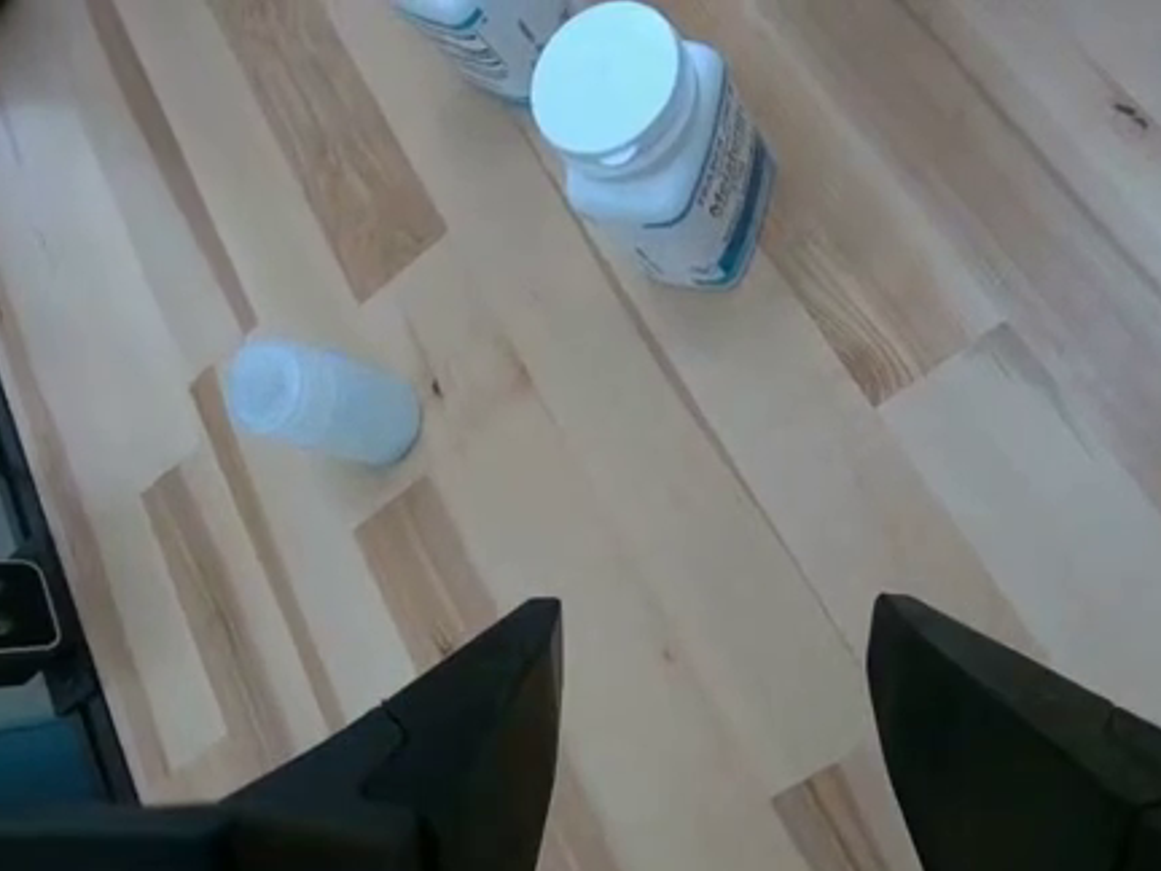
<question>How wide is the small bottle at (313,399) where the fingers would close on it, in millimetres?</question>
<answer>31</answer>
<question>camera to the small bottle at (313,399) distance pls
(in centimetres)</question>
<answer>27.1</answer>
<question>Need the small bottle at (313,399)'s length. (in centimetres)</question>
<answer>6.5</answer>
